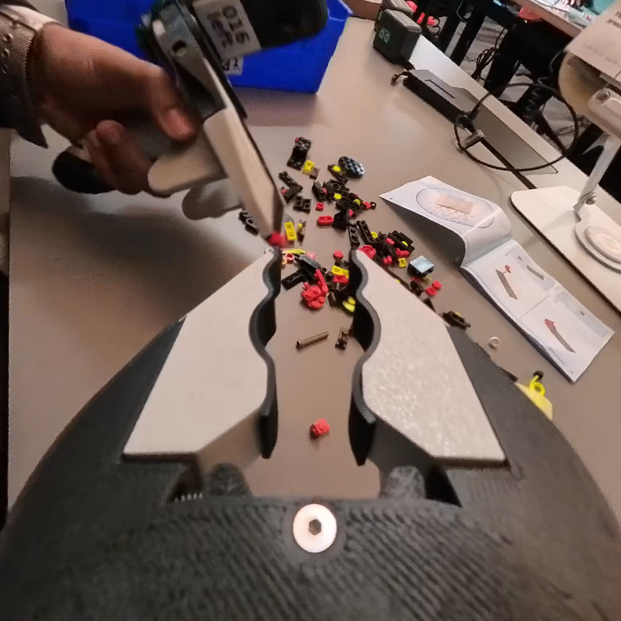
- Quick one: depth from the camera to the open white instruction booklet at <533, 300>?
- About 0.345m.
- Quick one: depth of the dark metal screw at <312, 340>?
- About 0.252m.
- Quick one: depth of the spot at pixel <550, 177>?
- About 0.519m.
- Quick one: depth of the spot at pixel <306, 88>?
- About 0.456m.
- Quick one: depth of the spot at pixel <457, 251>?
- About 0.358m.
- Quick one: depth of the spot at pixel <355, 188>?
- About 0.373m.
